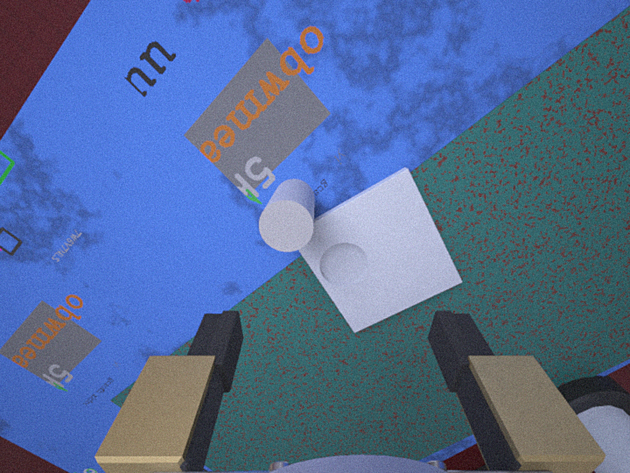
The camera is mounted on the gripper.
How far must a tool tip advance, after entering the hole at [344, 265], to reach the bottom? About 0.006 meters.
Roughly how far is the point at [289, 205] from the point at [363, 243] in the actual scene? About 0.092 meters.
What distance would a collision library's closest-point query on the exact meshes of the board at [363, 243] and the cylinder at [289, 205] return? About 0.006 meters.
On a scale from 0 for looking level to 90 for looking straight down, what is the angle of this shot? About 69 degrees.
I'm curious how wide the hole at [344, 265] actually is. About 0.041 meters.
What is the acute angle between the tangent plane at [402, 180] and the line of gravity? About 90 degrees.
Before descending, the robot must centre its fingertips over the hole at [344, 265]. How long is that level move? About 0.035 meters.
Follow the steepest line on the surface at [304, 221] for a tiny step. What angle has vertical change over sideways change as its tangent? About 0 degrees.
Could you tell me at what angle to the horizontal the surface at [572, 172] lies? About 0 degrees.
